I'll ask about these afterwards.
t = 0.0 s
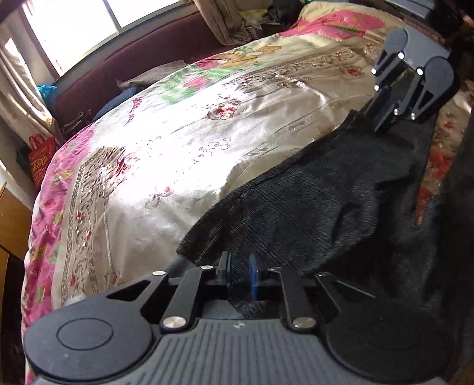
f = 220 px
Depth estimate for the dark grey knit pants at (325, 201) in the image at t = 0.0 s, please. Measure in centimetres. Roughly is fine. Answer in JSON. {"value_cm": 28}
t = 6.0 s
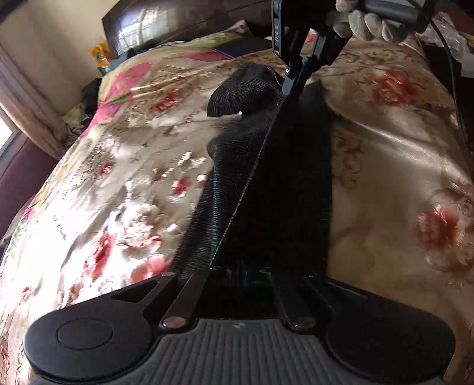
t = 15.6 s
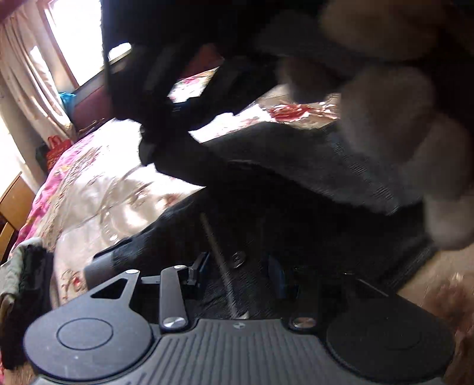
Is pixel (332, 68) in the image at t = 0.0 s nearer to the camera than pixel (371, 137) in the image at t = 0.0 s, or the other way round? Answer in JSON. {"value": "pixel (371, 137) in the image at t = 0.0 s"}
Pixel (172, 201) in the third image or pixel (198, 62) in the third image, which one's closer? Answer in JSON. {"value": "pixel (172, 201) in the third image"}
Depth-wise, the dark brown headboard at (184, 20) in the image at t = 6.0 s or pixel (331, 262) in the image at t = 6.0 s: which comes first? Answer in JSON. {"value": "pixel (331, 262) in the image at t = 6.0 s"}
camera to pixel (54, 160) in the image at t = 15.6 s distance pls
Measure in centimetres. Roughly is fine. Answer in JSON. {"value_cm": 165}
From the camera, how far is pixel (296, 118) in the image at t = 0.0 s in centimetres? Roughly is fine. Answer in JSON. {"value_cm": 42}
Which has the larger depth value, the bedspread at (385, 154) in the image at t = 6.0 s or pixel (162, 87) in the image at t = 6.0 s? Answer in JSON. {"value": "pixel (162, 87) in the image at t = 6.0 s"}
